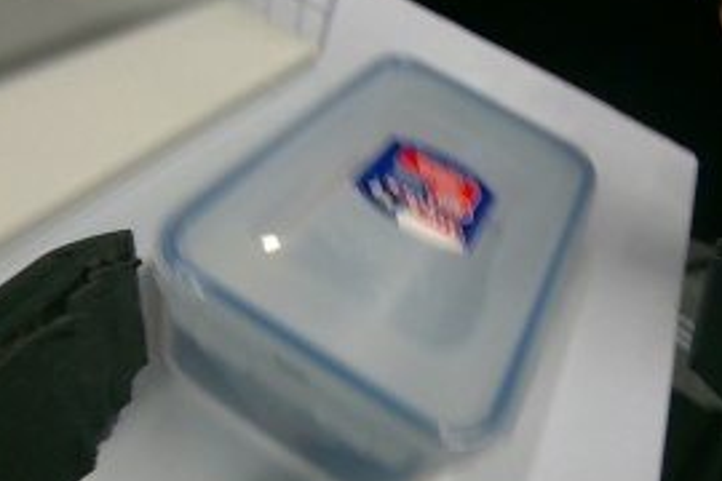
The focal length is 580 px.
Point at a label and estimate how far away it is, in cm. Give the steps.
Location: (421, 188)
Opposite edges: (371, 166), (483, 222)
Size in the image = √((483 - 371)² + (222 - 166)²) = 125 px
Real size ≈ 4.9 cm
Depth = focal length × real size / size in the image = 580 × 4.9 / 125 = 22.7 cm
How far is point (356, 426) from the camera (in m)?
0.174
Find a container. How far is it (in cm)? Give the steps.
Location: (362, 265)
Opposite edges: (228, 175), (531, 362)
Size in the image = √((531 - 228)² + (362 - 175)²) = 356 px
Real size ≈ 12.1 cm
Depth = focal length × real size / size in the image = 580 × 12.1 / 356 = 19.7 cm
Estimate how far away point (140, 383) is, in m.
0.216
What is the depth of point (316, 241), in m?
0.195
